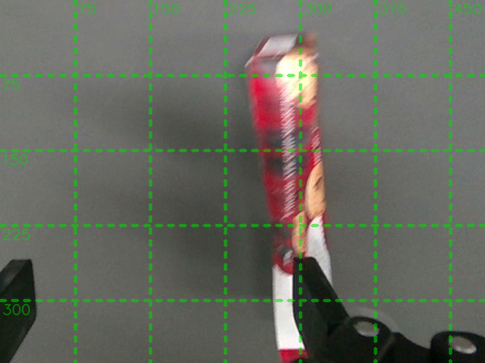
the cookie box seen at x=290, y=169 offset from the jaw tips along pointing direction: 5.7 in
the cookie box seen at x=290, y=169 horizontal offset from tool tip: Right 3.2 in
